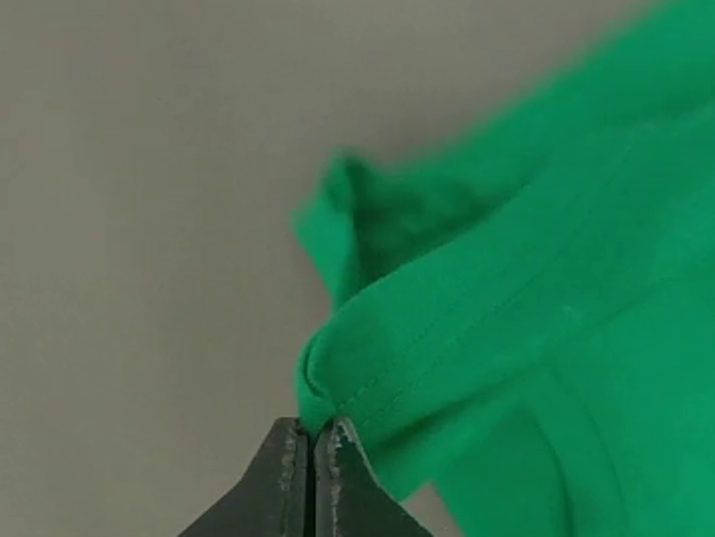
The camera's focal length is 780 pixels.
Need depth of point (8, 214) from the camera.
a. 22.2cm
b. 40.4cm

b.

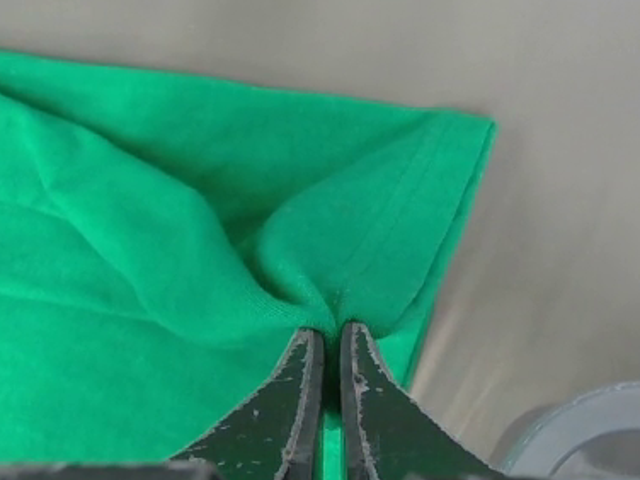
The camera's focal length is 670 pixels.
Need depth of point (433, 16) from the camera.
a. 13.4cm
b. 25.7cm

b.

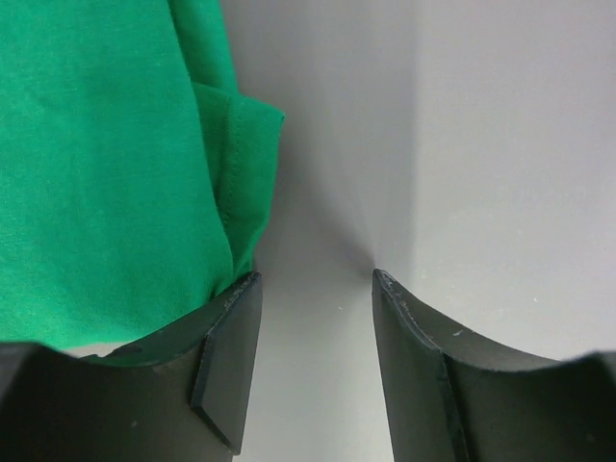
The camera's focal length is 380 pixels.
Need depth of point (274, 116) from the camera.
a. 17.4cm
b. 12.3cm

b.

